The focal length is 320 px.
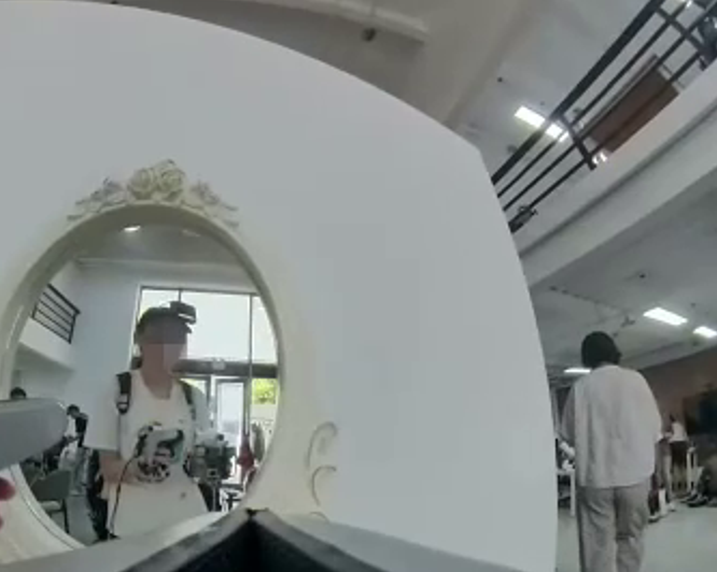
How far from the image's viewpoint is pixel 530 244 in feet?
9.875

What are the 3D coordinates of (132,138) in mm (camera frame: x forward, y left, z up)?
(540, 427, 325)

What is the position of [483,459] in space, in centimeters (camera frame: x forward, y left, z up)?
(59.5, -26.2, -32.1)

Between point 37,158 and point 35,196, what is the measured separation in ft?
0.355

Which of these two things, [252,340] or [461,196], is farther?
[461,196]

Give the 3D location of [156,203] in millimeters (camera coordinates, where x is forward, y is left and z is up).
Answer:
(488, 334, 158)

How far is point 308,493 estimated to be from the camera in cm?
39.4

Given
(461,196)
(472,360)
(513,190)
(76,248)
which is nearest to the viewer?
(76,248)

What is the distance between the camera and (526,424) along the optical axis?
0.702 metres

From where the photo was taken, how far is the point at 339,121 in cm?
85.2

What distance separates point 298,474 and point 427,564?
0.395m

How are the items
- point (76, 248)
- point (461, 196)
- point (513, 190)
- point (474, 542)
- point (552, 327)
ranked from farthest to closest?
point (552, 327), point (513, 190), point (461, 196), point (474, 542), point (76, 248)

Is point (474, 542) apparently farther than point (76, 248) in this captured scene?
Yes

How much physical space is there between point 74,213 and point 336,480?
621 millimetres

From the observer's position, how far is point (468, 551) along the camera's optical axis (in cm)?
49.6

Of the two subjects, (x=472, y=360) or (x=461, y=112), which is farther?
(x=461, y=112)

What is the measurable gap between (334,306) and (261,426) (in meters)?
0.236

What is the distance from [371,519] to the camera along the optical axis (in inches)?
16.97

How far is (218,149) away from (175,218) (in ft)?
0.634

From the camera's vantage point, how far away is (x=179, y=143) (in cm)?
58.3

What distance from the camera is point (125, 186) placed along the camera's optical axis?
472mm

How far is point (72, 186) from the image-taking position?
1.434 feet

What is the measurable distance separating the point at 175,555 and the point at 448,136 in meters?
1.247
